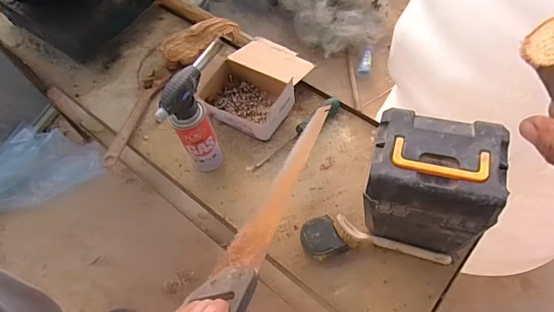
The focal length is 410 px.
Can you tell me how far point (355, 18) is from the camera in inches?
76.39

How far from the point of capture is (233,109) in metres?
0.893

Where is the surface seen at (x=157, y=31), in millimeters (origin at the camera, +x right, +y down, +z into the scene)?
(-317, -330, 1083)

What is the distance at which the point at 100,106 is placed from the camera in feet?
3.159

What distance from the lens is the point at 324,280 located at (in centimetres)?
69.6

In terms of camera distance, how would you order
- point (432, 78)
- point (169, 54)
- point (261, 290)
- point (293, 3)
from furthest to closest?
1. point (293, 3)
2. point (261, 290)
3. point (169, 54)
4. point (432, 78)

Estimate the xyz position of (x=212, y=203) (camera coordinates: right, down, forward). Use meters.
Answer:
(-0.126, 0.094, 0.798)

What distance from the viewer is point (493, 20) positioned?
64.8 cm

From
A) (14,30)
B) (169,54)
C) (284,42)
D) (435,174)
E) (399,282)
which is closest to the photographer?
(435,174)

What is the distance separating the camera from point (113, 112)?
953 mm

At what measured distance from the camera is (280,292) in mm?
1109

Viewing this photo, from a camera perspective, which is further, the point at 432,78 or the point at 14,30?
the point at 14,30

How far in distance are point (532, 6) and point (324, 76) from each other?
4.488 ft

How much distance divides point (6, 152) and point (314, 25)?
56.07 inches

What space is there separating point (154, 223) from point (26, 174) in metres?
0.585

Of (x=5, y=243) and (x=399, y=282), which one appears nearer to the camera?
(x=399, y=282)

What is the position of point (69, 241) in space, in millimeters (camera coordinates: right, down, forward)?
(-803, 330, 1575)

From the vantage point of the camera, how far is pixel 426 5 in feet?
2.481

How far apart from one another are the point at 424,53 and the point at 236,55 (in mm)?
396

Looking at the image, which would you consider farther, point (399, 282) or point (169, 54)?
point (169, 54)

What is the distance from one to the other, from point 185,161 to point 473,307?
106.7 centimetres

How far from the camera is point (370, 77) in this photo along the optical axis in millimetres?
1903

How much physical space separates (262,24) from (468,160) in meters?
1.947
